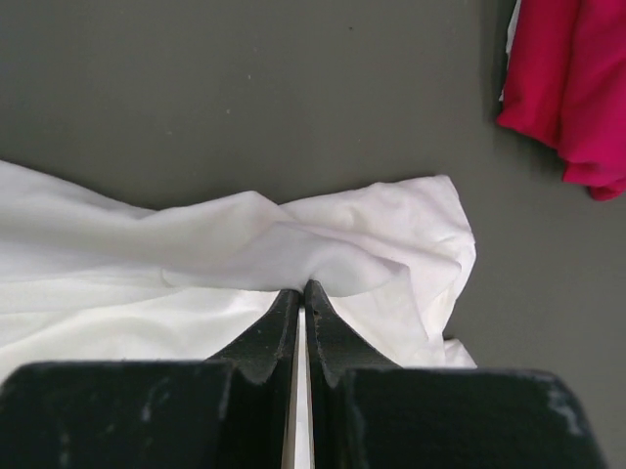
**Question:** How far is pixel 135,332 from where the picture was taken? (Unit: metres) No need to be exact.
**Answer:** 0.20 metres.

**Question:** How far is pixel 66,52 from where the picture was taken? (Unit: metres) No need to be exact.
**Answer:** 0.21 metres.

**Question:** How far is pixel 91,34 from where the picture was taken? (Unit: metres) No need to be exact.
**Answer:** 0.22 metres.

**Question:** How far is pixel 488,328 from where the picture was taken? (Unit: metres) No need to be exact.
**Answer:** 0.31 metres.

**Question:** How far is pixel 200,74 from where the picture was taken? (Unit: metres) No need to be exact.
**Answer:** 0.24 metres.

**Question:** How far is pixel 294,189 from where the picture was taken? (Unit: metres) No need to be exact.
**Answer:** 0.25 metres.

